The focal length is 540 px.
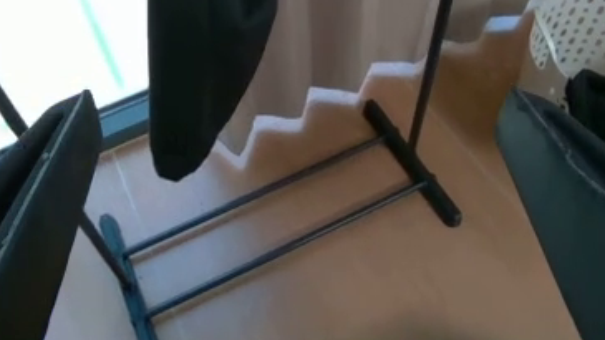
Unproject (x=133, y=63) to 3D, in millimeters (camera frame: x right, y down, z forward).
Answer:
(-461, -287, 1419)

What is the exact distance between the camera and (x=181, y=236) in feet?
4.384

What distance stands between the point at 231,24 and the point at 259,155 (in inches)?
35.95

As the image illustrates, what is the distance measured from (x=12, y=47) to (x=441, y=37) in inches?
37.09

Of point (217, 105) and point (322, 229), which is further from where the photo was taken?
point (322, 229)

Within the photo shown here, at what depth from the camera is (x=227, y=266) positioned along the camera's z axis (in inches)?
51.00

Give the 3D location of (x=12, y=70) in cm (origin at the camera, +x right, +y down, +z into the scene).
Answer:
(-69.4, -23.7, 122.7)

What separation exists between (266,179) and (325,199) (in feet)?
0.539

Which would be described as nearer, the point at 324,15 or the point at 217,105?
the point at 217,105

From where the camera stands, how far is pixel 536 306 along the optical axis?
1.241m

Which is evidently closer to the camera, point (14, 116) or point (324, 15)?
point (14, 116)

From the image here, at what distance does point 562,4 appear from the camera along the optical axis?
1.336 m

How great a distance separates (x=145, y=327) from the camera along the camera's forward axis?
1.179m

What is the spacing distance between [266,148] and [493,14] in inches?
30.78

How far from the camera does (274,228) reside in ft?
4.417

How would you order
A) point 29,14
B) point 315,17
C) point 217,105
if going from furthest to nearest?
point 315,17
point 29,14
point 217,105

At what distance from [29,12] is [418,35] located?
97.4 centimetres

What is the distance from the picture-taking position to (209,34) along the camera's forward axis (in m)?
0.540

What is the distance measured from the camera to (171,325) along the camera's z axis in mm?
1223

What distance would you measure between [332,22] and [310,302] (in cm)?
66.1

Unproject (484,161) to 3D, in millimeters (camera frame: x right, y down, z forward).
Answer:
(465, -24, 1436)

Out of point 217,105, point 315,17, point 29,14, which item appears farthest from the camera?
point 315,17

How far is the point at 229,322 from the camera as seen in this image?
1.225m
